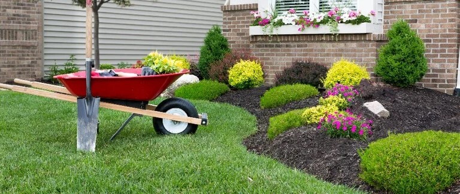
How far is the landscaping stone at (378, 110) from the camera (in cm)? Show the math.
Edges: (367, 102), (387, 117)
Actual size ≈ 31.4 cm
Size in pixels = √((387 - 367)² + (117 - 102)²) = 25 px
Focal length ≈ 610 px
Depth = focal length · actual size / size in pixels = 610 · 31.4 / 25 = 766.2 cm
